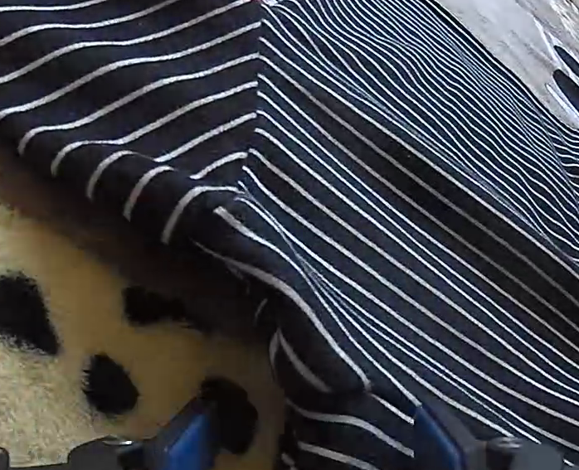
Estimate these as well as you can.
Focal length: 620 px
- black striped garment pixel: <400, 169>
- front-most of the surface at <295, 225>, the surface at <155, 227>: the surface at <155, 227>
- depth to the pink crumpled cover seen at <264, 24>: pink crumpled cover not found
